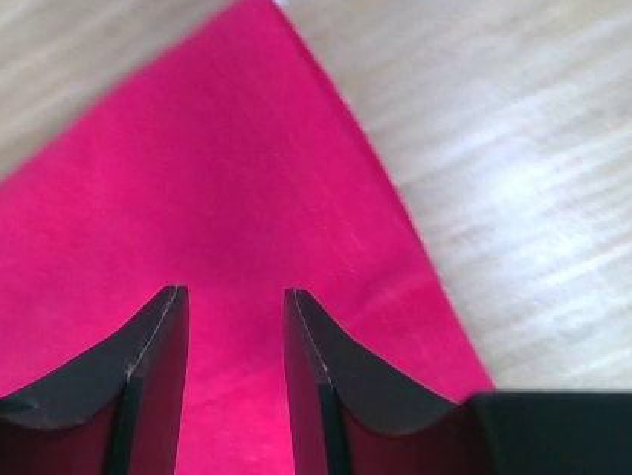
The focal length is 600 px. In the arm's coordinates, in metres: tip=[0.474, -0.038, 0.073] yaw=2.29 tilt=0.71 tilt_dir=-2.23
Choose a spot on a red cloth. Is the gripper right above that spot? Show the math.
Red cloth: at (222, 176)
Going straight down, the gripper lands at: (261, 256)
Error right in the image ≈ -0.013 m
Error up in the image ≈ 0.027 m
Image right, in the arm's axes = (cos(yaw), sin(yaw)) = (cos(2.29), sin(2.29)) = (-0.659, 0.752)
Image up, in the arm's axes = (-sin(yaw), cos(yaw)) = (-0.752, -0.659)
Move = error right · image right + error up · image up = -0.013 · (-0.659, 0.752) + 0.027 · (-0.752, -0.659) = (-0.012, -0.028) m
Goal = tip + move = (0.474, -0.038) + (-0.012, -0.028) = (0.462, -0.066) m
Distance to move = √((-0.012)² + (-0.028)²) = 0.030 m
Lined up (within 0.02 m)? 0.030 ≥ 0.02, so no
